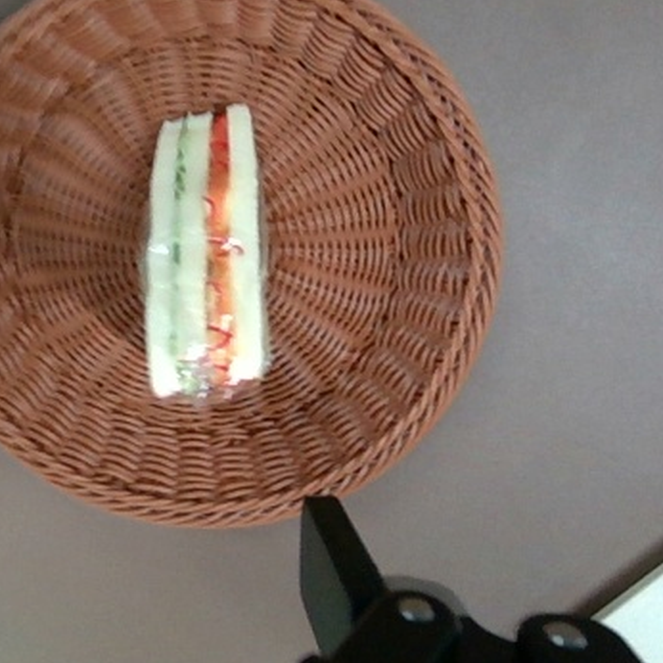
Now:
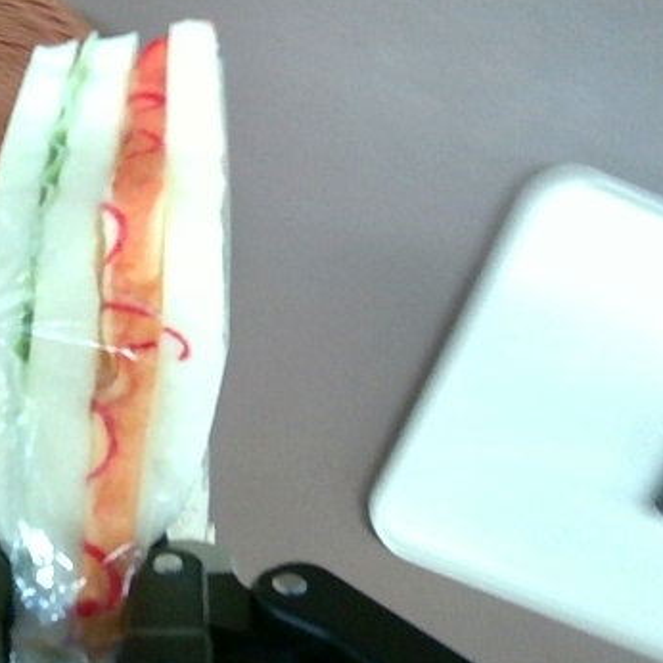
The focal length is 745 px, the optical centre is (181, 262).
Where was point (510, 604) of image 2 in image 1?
out of view
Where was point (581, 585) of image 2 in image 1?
out of view
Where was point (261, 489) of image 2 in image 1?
hidden
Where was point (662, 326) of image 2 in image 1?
out of view
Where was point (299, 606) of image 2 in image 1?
on the gripper
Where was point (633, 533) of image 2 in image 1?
out of view
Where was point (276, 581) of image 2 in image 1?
on the gripper
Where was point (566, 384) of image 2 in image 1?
out of view
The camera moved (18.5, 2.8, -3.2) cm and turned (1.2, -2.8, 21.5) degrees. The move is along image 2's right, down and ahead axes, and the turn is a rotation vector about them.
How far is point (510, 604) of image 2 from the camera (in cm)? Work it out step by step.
In image 1: out of view, so can't triangulate
Depth ≈ 49.4 cm
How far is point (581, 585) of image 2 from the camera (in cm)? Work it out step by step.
In image 1: out of view, so can't triangulate
Depth ≈ 48.8 cm
